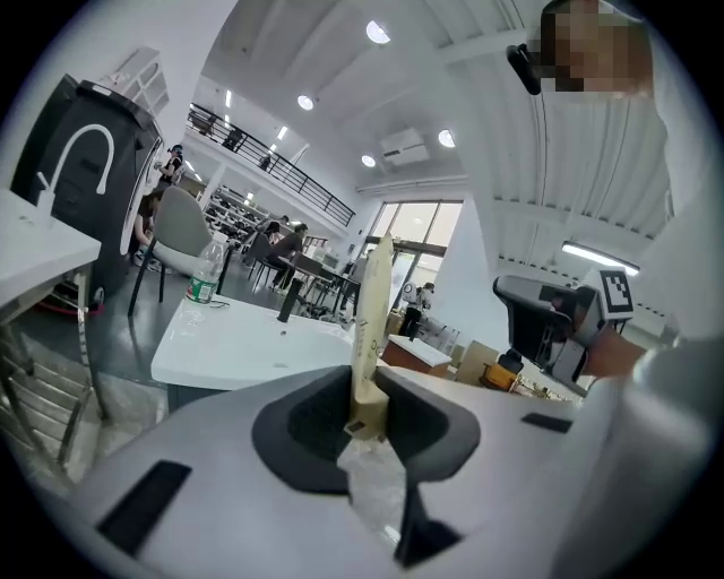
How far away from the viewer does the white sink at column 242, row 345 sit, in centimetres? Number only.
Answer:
33.6
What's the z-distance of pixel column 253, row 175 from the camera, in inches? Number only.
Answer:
159.0
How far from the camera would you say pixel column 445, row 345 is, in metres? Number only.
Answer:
3.178
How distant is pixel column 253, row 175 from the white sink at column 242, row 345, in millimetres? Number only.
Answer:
5796
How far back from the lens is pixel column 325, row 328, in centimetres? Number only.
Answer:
74.5
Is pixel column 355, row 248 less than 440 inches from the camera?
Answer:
yes
